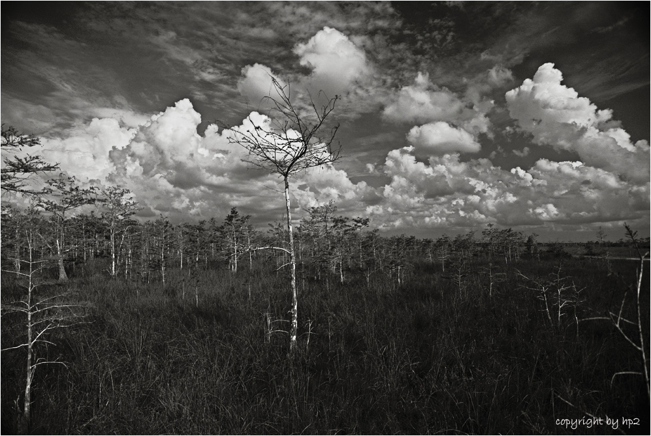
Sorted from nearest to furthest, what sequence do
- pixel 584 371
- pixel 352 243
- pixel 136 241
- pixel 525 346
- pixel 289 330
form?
pixel 584 371
pixel 525 346
pixel 289 330
pixel 352 243
pixel 136 241

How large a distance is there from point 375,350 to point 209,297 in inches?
287

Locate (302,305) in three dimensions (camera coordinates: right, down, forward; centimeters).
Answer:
(-60, 232, 788)

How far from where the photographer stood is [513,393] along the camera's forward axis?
12.3ft

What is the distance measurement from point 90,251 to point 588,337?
50.0m

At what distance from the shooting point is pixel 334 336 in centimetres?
558

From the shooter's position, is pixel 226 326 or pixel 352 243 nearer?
pixel 226 326

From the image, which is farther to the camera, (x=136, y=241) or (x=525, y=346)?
(x=136, y=241)

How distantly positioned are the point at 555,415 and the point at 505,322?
299cm

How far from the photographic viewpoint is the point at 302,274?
57.3ft

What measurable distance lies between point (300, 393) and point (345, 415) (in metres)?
0.61

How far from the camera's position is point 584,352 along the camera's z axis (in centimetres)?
443

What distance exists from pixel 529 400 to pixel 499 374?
40 centimetres

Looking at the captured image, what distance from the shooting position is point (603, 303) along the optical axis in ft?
25.7

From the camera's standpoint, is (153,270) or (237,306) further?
(153,270)

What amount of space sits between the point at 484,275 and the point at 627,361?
39.8ft

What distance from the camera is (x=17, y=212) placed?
2484 cm

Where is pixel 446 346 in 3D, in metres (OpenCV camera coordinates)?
(1.93, 2.03, 4.72)

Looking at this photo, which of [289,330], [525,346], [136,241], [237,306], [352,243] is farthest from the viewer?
[136,241]

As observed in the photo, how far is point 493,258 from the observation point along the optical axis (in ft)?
118

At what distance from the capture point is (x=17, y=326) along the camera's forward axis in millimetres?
7270

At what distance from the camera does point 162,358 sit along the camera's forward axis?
190 inches

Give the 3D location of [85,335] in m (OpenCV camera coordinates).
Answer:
(-4.72, 2.30, 5.85)
